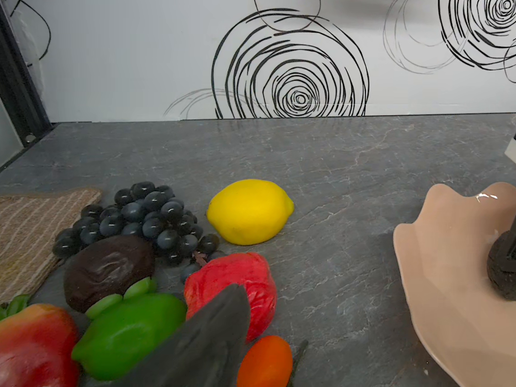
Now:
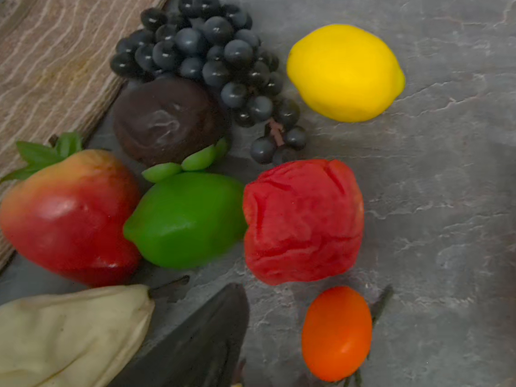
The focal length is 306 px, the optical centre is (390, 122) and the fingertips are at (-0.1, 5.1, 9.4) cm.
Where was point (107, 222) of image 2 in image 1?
[54, 353]
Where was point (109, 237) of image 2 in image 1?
[56, 365]
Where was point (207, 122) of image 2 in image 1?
[147, 260]
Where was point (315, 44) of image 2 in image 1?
[229, 192]
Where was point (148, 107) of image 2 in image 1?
[104, 251]
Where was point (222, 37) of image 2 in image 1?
[158, 204]
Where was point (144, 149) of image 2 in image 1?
[96, 284]
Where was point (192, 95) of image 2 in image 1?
[137, 241]
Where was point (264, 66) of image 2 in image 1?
[189, 218]
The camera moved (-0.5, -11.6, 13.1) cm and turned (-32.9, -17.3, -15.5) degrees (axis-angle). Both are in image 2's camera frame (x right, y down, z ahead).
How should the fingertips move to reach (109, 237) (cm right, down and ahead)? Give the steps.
Match in image 1: (56, 365)
Lens distortion: small
With the camera's turn undone = (56, 365) rotated by (32.9, 17.3, 15.5) degrees = (227, 78)
Disparity in y = 78 - 237 = -159 px
Pixels from centre = 78 - 122 = -44 px
Depth = (focal length · move down - pixels from centre · move ahead) / disparity = (306 · (-11.6) - (-44) · 13.1) / (-159) = (-3549.6 - (-576.4)) / (-159) = -2973.2 / (-159) = 18.7 cm
Right of the camera ≈ -17.2 cm
Down from the camera ≈ 6.6 cm
From the fingertips = (right, down, depth) - fingertips = (-17.2, 6.6, 18.7) - (-0.1, 5.1, 9.4) = (-17.1, 1.5, 9.3) cm
Between the fingers? no
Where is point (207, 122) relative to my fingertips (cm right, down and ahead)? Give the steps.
Match in image 1: (147, 260)
Lens distortion: small, but non-square pixels can throw off triangulation
Depth by eye ≈ 20.3 cm
Right of the camera = (x - centre x) · depth / focal length = (207 - 390) · 20.3 / 306 = -12.1 cm
Down from the camera = (y - centre y) · depth / focal length = (122 - 122) · 20.3 / 306 = 0.0 cm
From the fingertips = (right, down, depth) - fingertips = (-12.1, 0.0, 20.3) - (-0.1, 5.1, 9.4) = (-12.0, -5.1, 10.9) cm
Between the fingers? no
